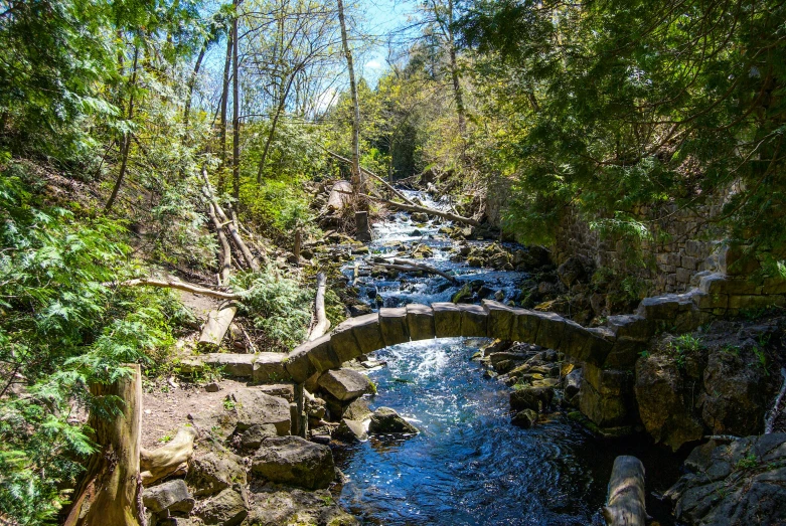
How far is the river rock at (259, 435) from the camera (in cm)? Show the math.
Endpoints: (241, 445), (274, 425)
Real size ≈ 42.0 cm
Apparent size = √((274 - 241)² + (445 - 425)²) = 39 px
Focal length ≈ 490 px
Depth = focal length × real size / apparent size = 490 × 42.0 / 39 = 527.7 cm
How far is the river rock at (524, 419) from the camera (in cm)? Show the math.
Endpoints: (511, 418), (538, 418)
Real size ≈ 38.5 cm
Apparent size = 538 - 511 = 27 px
Depth = focal length × real size / apparent size = 490 × 38.5 / 27 = 698.7 cm
